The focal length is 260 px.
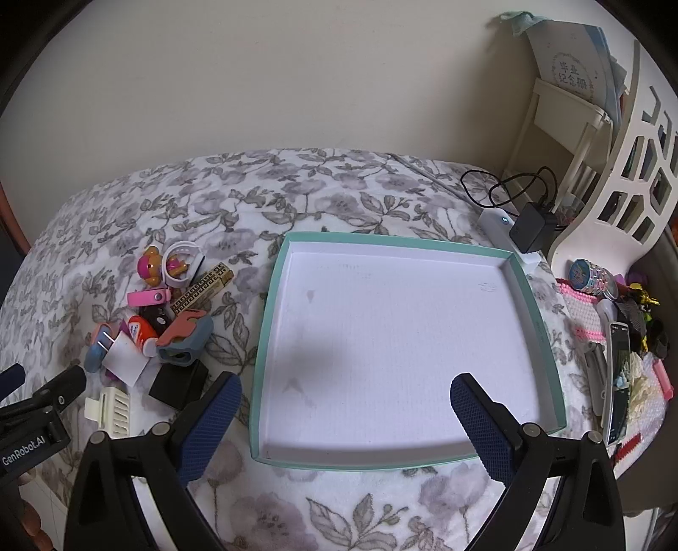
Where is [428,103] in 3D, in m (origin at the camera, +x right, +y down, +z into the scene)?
(0.178, -0.414, 0.416)

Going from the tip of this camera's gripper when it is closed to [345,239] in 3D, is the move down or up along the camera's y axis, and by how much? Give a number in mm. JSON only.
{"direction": "up", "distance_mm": 103}

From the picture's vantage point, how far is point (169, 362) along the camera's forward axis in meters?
0.181

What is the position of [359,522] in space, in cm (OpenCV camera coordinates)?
(1.2, 17.9, 15.1)

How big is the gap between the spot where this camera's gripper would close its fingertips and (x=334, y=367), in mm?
101

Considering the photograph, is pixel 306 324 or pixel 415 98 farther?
pixel 415 98

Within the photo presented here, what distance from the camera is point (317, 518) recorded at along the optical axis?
0.498 feet

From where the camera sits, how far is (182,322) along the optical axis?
0.208m

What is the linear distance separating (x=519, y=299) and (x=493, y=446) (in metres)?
0.274

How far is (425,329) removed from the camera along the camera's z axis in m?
0.253

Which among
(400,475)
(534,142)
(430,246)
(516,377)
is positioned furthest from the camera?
(534,142)

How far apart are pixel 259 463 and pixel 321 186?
0.381 metres

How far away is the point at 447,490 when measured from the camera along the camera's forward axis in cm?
16.5

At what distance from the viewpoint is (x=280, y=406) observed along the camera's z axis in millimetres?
204

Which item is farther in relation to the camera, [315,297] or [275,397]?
[315,297]

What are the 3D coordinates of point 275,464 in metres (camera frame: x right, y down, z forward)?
(-0.049, 0.119, 0.155)

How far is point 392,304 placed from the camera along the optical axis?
26.8 cm

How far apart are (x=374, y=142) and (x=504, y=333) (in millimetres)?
465

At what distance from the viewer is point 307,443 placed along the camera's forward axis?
188 mm

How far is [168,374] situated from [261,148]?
501 millimetres

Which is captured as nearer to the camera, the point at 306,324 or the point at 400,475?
the point at 400,475

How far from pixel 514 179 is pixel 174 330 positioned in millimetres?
697

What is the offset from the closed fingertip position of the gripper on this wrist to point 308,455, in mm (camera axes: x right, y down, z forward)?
(-30, 90, 53)

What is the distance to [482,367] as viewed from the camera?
9.10 inches

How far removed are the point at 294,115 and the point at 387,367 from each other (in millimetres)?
512

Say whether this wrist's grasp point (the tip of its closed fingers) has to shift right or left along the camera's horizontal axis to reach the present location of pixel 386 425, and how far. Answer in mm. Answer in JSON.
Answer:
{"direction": "right", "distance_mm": 35}

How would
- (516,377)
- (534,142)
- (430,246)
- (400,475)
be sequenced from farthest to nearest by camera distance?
(534,142)
(430,246)
(516,377)
(400,475)
